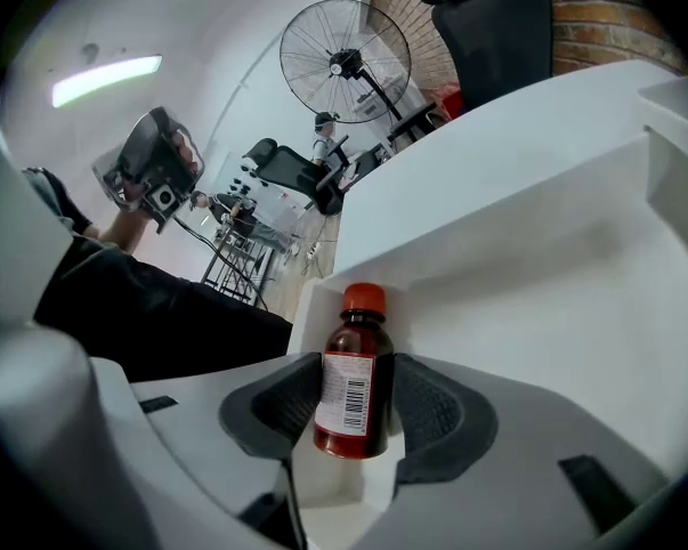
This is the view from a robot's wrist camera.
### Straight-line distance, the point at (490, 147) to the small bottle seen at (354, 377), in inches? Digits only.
10.3

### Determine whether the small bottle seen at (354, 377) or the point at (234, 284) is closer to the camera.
small bottle seen at (354, 377)

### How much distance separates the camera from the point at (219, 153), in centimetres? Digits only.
228.0

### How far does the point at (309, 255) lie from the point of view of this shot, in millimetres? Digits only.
2166

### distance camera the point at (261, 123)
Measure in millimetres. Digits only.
1925

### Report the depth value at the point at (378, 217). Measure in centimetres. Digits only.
22.3

